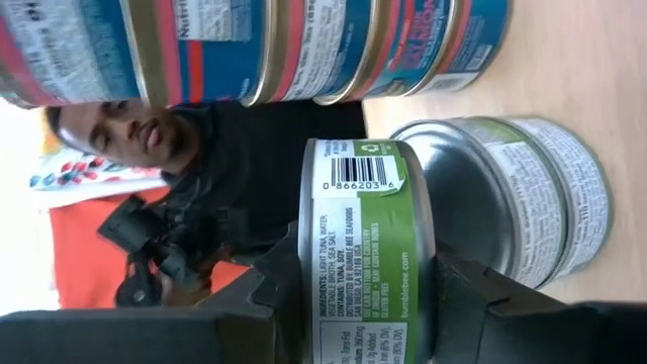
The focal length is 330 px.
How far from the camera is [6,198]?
1.063m

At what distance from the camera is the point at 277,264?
7.6 centimetres

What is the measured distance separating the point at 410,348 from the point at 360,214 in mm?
34

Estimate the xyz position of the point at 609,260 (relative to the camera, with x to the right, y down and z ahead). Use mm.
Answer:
(119, 33, 138)

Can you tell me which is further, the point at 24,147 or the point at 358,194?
the point at 24,147

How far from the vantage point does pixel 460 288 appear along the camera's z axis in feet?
0.234

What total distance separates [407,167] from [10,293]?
55.90 inches

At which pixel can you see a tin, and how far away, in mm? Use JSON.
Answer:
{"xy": [369, 252], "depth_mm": 79}

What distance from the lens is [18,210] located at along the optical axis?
1062mm

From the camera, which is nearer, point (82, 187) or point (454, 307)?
point (454, 307)

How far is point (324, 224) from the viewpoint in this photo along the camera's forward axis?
8.1cm

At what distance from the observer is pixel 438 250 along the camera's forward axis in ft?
0.287

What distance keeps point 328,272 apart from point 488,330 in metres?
0.035

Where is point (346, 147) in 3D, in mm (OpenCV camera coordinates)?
(6, -11, 101)

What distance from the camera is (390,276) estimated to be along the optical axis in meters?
0.078

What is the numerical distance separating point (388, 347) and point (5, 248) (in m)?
1.430

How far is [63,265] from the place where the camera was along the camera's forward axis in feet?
3.283

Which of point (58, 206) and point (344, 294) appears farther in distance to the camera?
point (58, 206)
